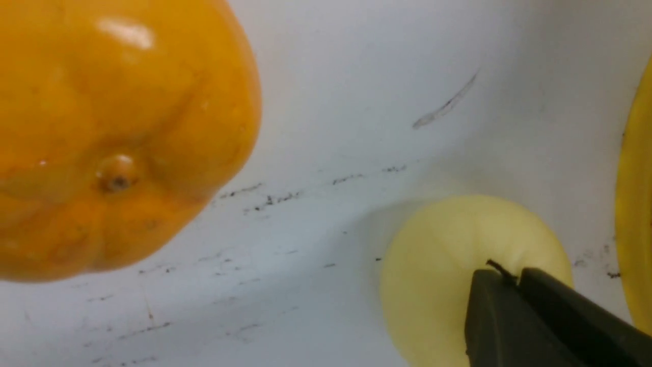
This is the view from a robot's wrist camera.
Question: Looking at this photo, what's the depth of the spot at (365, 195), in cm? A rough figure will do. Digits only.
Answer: 15

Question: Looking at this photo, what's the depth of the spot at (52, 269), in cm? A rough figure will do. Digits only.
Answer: 9

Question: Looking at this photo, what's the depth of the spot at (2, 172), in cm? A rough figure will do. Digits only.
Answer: 7

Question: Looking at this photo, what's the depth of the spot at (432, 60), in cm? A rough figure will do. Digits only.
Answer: 14

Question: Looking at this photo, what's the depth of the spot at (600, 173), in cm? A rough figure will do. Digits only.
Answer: 15

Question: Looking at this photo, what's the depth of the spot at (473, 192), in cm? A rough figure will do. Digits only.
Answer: 15

